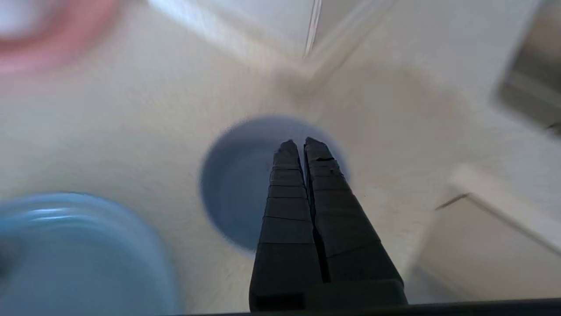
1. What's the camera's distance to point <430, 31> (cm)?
~39.9 centimetres
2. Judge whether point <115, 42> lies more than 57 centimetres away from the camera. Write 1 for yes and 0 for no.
0
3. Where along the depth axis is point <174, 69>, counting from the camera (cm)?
~33.4 centimetres
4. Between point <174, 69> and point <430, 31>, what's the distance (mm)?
~354 millimetres
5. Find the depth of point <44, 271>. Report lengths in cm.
~22.2 centimetres
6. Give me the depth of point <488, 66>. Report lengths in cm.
~37.3 centimetres
